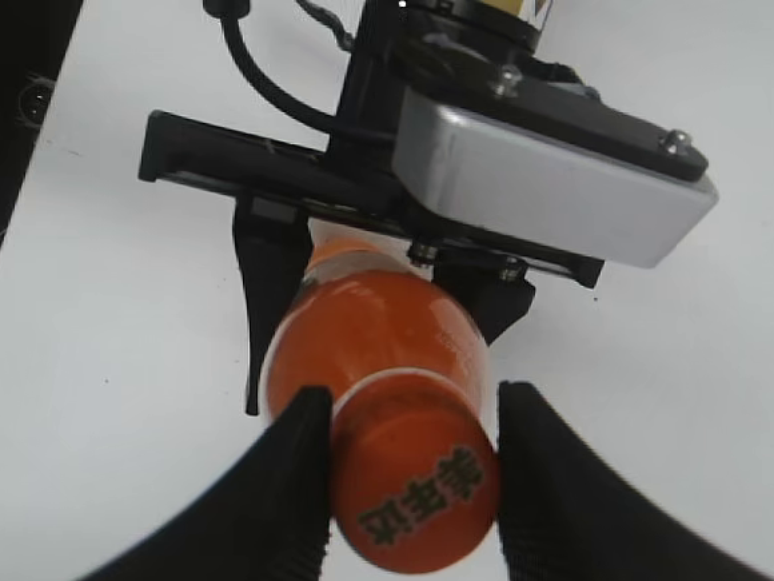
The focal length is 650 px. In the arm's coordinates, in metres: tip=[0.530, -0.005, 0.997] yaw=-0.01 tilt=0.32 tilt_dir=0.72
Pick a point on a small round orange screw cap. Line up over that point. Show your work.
Small round orange screw cap: at (417, 498)
Going straight down, the gripper lands at: (417, 433)
Offset right in the image ≈ -0.005 m
Offset up in the image ≈ -0.003 m
Image right, in the arm's axes = (cos(yaw), sin(yaw)) = (cos(-0.01), sin(-0.01)) = (1.000, -0.010)
Image up, in the arm's axes = (-sin(yaw), cos(yaw)) = (0.010, 1.000)
Move = offset right × image right + offset up × image up = -0.005 × (1.000, -0.010) + (-0.003) × (0.010, 1.000) = (-0.005, -0.003) m
New position = tip + move = (0.530, -0.005) + (-0.005, -0.003) = (0.525, -0.008) m
Distance to move = √((-0.005)² + (-0.003)²) = 0.006 m
Lined up before moving (within 0.02 m)? 0.006 < 0.02, so yes
